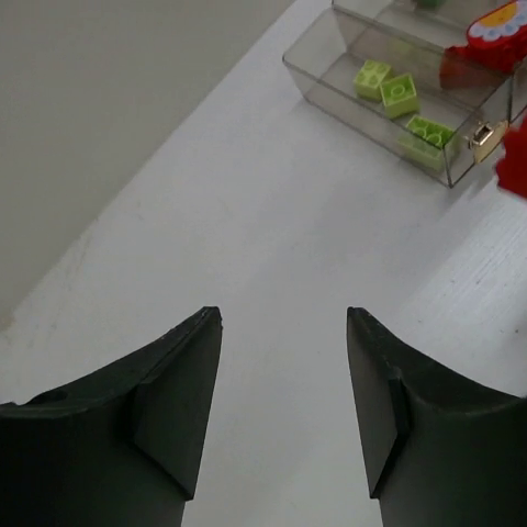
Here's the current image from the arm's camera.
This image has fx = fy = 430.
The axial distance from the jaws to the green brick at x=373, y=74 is 36.2 centimetres.
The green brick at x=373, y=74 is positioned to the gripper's right.
